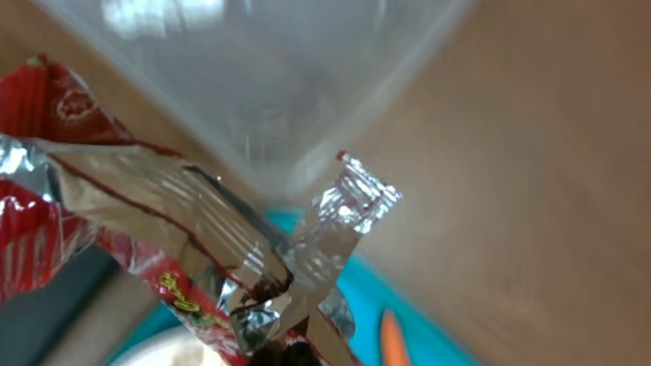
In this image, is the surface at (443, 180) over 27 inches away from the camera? no
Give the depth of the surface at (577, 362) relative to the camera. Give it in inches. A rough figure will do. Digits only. 14
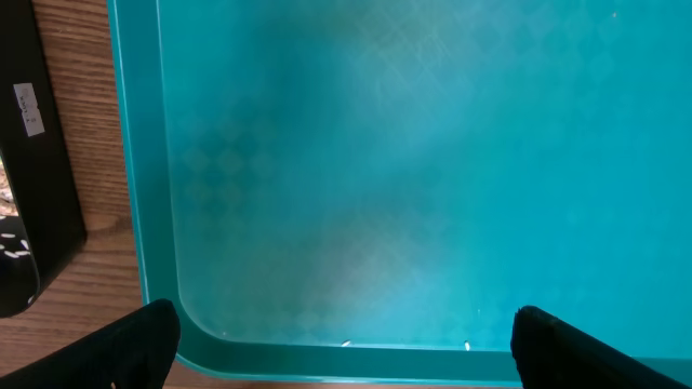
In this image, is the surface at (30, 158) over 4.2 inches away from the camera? yes
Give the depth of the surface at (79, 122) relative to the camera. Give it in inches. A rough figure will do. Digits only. 7
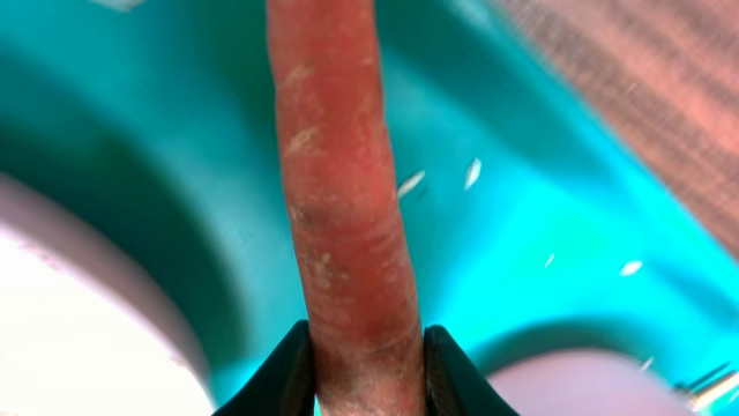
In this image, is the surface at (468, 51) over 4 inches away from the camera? no
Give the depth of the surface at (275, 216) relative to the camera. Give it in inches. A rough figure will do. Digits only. 4
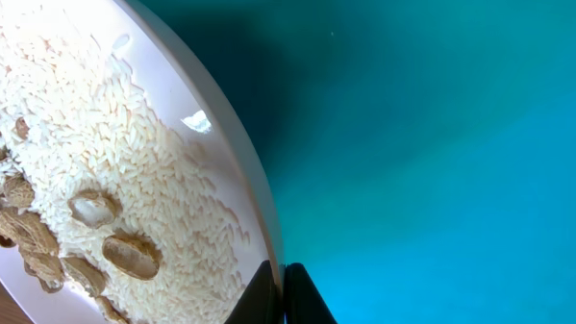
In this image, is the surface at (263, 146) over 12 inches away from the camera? no
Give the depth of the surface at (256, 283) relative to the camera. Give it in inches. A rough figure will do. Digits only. 3
